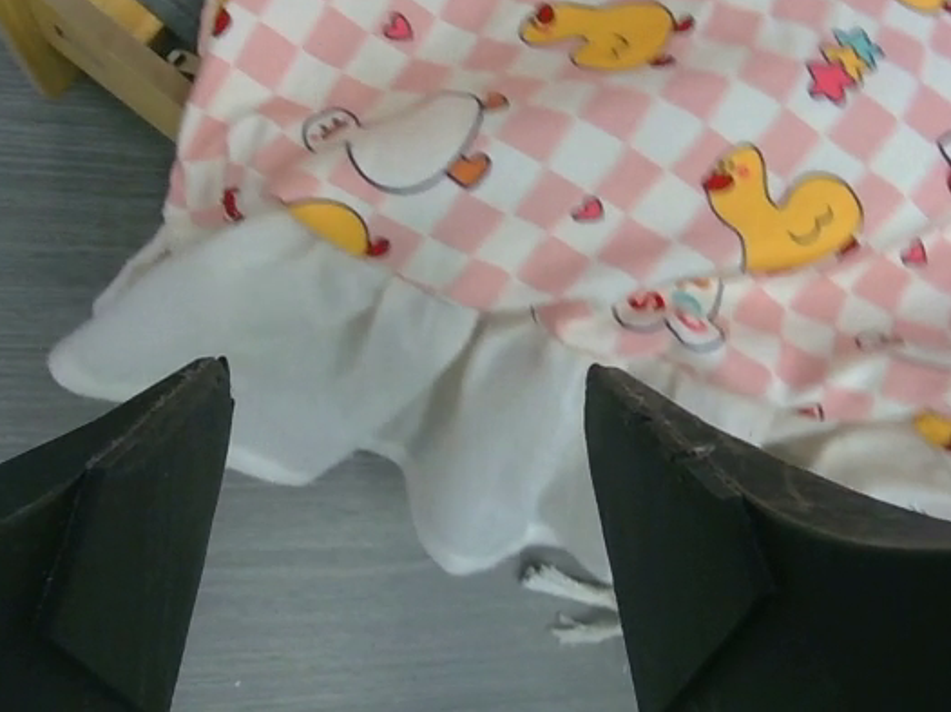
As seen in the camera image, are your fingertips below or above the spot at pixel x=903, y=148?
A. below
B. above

A.

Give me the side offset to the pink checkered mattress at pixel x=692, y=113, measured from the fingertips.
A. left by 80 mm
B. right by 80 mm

B.

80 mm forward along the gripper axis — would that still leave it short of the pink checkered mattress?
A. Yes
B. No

A.

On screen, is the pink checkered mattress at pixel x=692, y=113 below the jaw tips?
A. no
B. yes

A.

